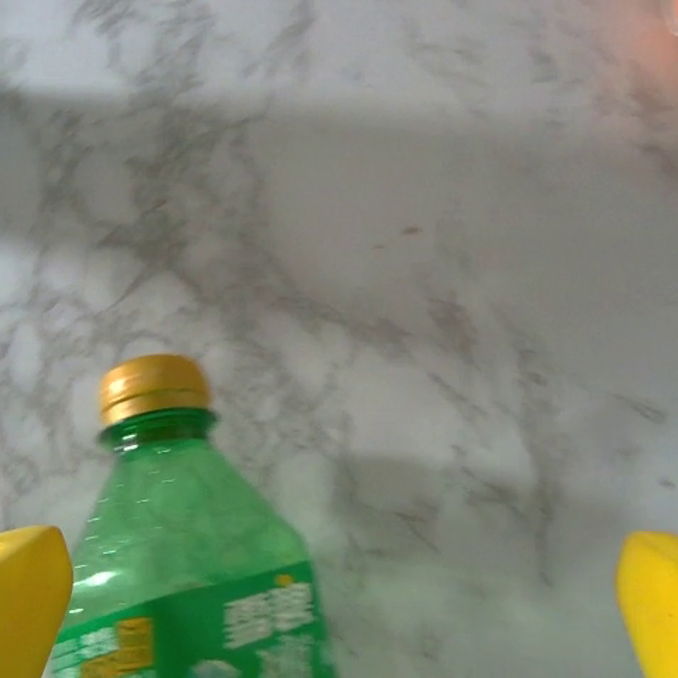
distance from fingertips to the green bottle located at (194, 582) (mm)? Answer in a sentence. The distance separating the green bottle located at (194, 582) from the fingertips is 40 millimetres.
